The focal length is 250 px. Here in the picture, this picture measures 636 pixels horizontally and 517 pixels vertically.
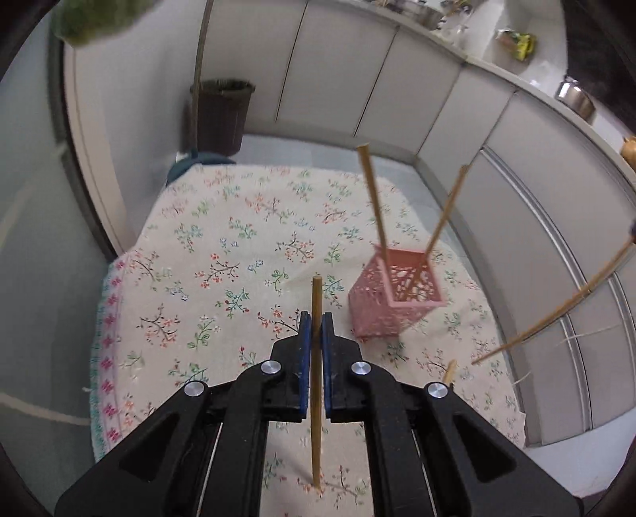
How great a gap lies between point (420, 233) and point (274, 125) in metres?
0.933

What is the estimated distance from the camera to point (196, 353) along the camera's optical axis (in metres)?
0.235

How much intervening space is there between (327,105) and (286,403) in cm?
120.4

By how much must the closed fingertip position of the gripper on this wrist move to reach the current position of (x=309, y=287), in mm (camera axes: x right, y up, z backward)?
(-11, -2, -195)

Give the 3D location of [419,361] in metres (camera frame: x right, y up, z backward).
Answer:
(0.141, -0.140, -0.298)

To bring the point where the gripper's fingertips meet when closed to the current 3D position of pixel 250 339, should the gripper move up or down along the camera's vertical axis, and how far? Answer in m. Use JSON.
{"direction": "down", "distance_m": 0.056}

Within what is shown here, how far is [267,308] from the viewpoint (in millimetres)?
293

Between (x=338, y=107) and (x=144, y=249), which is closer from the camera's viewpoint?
(x=144, y=249)

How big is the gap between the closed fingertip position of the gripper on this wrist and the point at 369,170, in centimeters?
15.2

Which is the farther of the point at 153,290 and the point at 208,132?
the point at 208,132

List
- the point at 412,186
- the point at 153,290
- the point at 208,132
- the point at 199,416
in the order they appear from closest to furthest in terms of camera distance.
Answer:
the point at 199,416
the point at 153,290
the point at 208,132
the point at 412,186

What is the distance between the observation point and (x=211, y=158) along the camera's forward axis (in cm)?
72.3

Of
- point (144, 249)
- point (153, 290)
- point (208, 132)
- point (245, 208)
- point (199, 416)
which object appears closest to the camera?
point (199, 416)

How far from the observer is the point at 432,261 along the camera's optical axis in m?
0.426

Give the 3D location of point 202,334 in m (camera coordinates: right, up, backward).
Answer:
(-0.132, -0.085, -0.251)

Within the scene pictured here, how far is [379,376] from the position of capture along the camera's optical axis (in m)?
0.069

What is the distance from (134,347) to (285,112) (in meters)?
1.115

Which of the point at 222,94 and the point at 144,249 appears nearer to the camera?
the point at 144,249

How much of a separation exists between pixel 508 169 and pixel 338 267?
0.846 m

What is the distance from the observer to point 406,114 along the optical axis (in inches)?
41.01

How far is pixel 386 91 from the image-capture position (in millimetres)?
933

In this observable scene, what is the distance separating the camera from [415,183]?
1.193m

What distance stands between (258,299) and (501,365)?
429 millimetres

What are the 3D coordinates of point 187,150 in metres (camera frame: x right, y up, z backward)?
(-0.569, 0.482, -0.887)

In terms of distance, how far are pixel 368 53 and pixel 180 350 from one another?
1.201 m

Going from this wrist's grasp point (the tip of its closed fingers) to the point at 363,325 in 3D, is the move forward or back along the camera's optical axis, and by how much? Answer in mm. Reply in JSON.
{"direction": "forward", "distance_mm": 151}

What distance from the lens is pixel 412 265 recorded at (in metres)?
0.290
